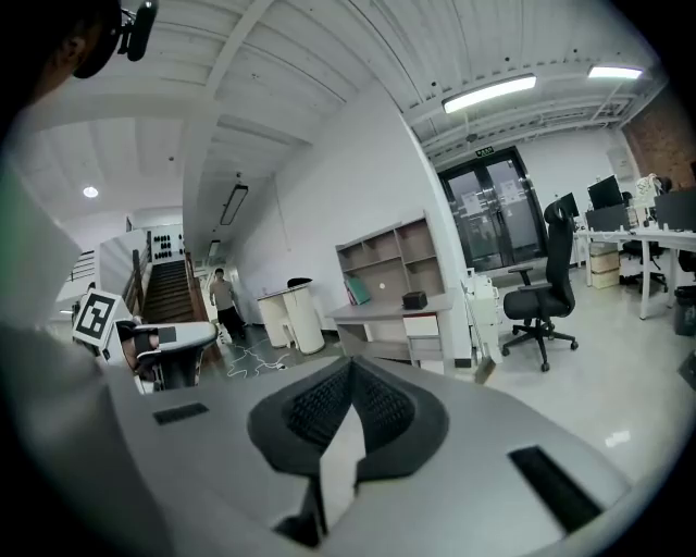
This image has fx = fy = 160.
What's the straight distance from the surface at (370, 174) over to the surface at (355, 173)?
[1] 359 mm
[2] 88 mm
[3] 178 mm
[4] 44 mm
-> 3
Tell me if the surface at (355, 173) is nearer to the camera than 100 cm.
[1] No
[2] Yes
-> 1
